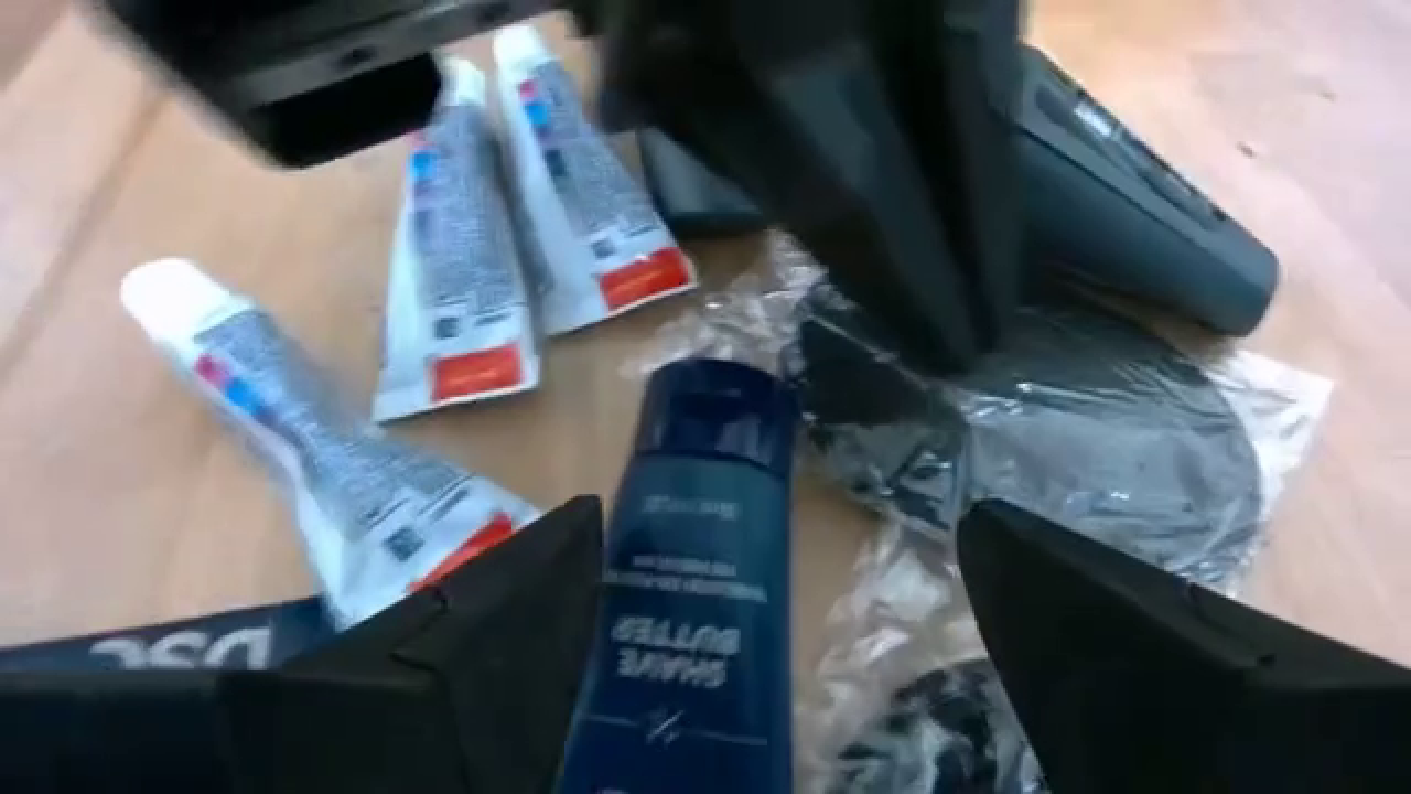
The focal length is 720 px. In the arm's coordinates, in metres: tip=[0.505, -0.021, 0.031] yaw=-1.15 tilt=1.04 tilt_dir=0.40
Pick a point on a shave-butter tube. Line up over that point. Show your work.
Shave-butter tube: at (680, 578)
Going straight down, the gripper lands at: (774, 527)
Error right in the picture ≈ -0.014 m
Error up in the picture ≈ -0.009 m
Picture right, in the arm's axes = (cos(yaw), sin(yaw)) = (cos(-1.15), sin(-1.15)) = (0.408, -0.913)
Picture up, in the arm's axes = (-sin(yaw), cos(yaw)) = (0.913, 0.408)
Move = error right · picture right + error up · picture up = -0.014 · (0.408, -0.913) + (-0.009) · (0.913, 0.408) = (-0.014, 0.009) m
New position = tip + move = (0.505, -0.021) + (-0.014, 0.009) = (0.491, -0.012) m
Distance to move = √((-0.014)² + 0.009²) = 0.017 m
Lined up before the move (within 0.02 m)? 0.017 < 0.02, so yes
